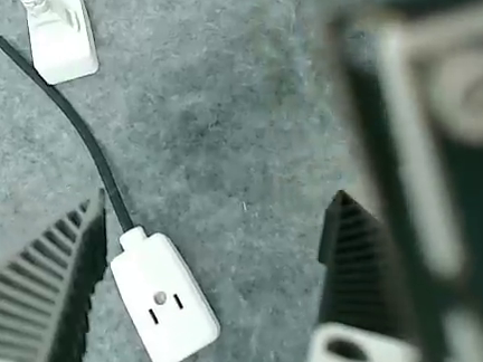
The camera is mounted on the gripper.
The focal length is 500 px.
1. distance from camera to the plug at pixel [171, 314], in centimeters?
about 19.6 centimeters
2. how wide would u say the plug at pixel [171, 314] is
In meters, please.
about 0.029 meters
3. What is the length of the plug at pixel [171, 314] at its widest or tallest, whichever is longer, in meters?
about 0.053 meters
